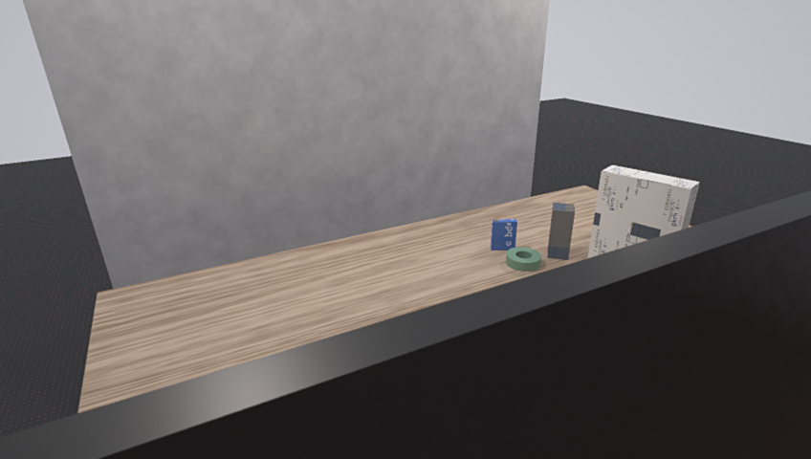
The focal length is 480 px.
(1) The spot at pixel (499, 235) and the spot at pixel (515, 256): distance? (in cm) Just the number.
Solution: 6.9
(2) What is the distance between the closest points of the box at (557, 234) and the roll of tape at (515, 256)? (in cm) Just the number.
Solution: 2.3
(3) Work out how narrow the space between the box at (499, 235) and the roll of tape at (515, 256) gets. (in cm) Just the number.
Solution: 2.2
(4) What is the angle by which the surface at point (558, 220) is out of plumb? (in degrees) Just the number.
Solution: 0
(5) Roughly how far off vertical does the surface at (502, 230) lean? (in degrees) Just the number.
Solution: 0
